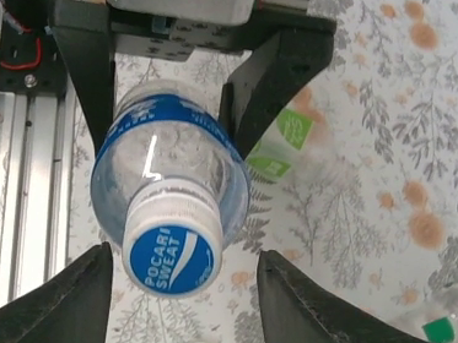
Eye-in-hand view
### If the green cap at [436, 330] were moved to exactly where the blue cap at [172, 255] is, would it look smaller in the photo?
No.

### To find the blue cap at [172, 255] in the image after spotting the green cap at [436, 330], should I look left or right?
Left.

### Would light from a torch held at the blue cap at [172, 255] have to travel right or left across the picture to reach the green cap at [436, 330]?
Right.

